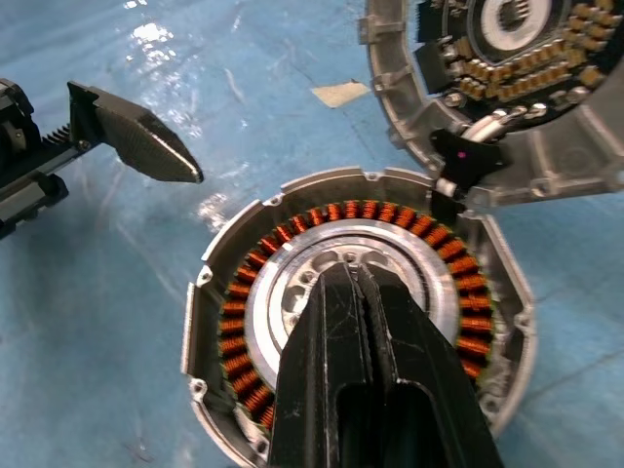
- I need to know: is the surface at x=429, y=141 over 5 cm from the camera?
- yes
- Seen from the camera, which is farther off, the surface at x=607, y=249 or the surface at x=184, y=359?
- It's the surface at x=607, y=249.
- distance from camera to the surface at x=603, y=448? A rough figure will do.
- The surface at x=603, y=448 sits about 10 cm away.
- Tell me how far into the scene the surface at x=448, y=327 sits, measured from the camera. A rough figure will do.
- Roughly 10 cm.
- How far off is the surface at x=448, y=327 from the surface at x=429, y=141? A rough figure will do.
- approx 5 cm
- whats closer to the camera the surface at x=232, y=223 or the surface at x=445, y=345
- Looks like the surface at x=445, y=345.
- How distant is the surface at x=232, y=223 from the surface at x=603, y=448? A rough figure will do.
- 12 cm
